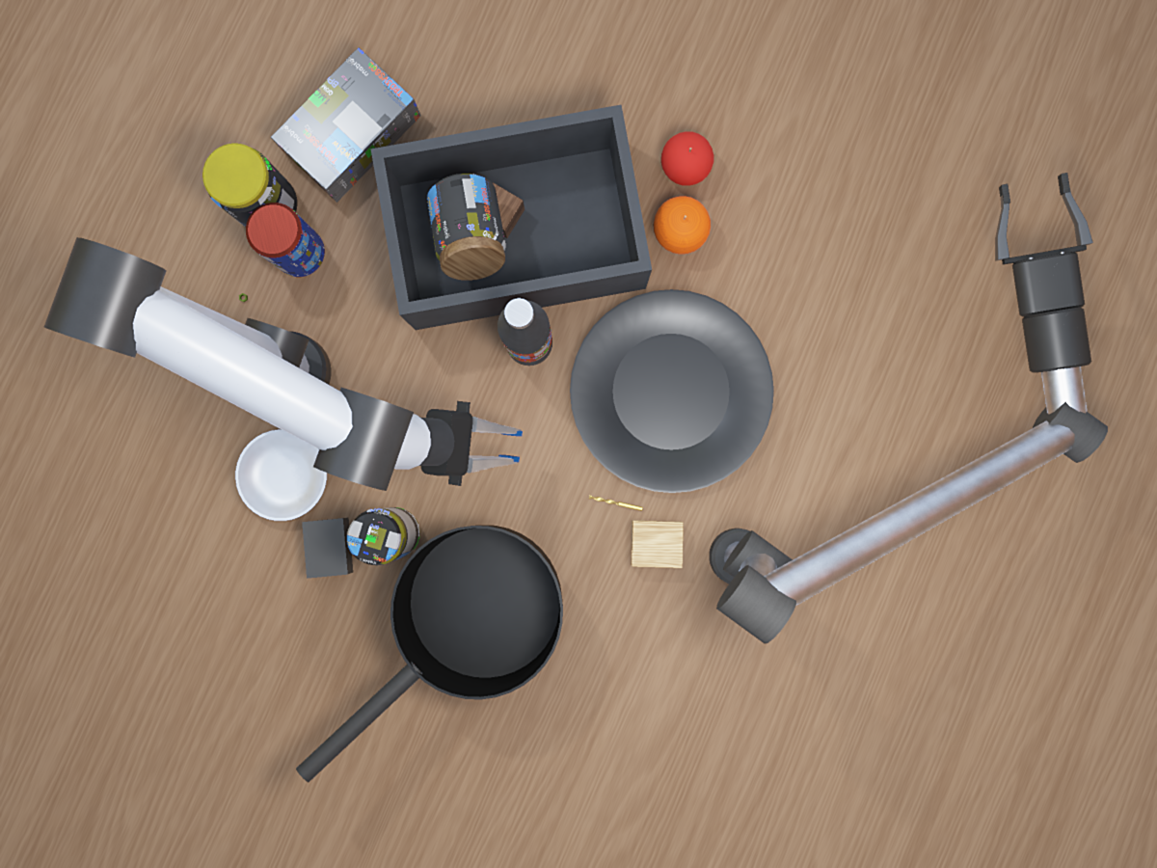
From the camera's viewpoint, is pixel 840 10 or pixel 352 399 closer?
pixel 352 399

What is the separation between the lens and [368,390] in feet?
4.49

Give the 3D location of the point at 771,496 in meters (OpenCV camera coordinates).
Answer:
(0.245, 0.079, 1.360)

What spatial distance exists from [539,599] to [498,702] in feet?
0.46

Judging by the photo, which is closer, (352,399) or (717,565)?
(352,399)

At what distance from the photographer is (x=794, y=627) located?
1351 mm

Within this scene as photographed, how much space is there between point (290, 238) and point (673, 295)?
1.548 feet

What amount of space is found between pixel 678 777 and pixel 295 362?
2.269 feet

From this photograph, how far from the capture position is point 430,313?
1280 mm

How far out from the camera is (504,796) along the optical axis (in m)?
1.34

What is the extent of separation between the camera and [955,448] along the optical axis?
4.471ft

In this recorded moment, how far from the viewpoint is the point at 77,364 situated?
53.97 inches

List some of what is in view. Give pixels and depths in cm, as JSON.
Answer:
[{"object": "pot", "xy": [464, 624], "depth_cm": 134.9}, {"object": "block", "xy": [327, 548], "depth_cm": 132.5}]

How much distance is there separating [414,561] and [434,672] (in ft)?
0.45

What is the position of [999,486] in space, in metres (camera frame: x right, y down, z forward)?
(0.459, 0.057, 1.169)

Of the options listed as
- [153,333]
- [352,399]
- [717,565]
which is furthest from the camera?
[717,565]

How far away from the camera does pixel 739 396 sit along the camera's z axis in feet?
4.46

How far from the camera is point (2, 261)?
1.38 meters
